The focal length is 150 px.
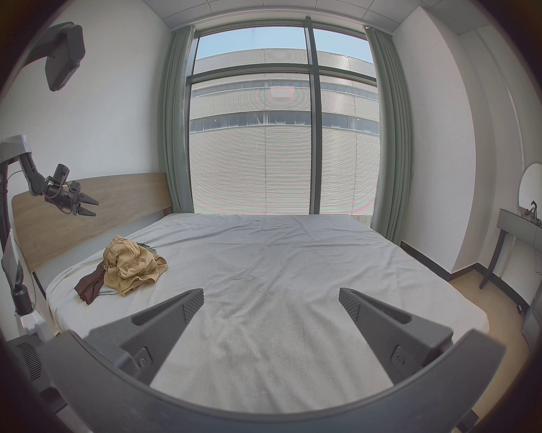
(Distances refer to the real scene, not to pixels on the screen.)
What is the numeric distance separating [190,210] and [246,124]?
1.124 m

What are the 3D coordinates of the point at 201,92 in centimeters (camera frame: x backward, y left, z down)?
(-130.8, 82.2, -147.2)

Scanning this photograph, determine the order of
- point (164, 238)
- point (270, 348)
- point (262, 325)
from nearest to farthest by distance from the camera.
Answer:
1. point (270, 348)
2. point (262, 325)
3. point (164, 238)

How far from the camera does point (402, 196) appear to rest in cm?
123.2

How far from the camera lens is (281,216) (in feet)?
4.574

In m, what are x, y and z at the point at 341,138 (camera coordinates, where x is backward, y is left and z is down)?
(-1.316, -0.743, -0.818)

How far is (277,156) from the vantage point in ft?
4.853

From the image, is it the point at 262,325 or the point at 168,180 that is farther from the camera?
the point at 168,180

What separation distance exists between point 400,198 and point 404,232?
38.0 centimetres

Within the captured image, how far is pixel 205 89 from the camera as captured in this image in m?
1.296

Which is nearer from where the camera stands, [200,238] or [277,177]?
[200,238]

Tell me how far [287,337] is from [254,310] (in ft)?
0.426

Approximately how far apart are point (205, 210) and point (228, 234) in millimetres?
840

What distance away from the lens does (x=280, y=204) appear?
63.07 inches

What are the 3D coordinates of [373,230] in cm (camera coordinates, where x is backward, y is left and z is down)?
(-98.1, -78.8, 10.5)

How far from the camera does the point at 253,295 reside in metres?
0.457

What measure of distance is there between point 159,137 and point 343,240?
6.689ft

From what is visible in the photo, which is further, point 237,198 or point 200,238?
point 237,198

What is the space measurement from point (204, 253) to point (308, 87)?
6.203ft

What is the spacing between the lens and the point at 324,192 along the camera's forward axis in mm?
1458

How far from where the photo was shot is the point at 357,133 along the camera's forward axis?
50.58 inches

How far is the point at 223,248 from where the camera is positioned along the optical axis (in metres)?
0.777

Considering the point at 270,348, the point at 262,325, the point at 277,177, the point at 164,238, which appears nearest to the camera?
the point at 270,348
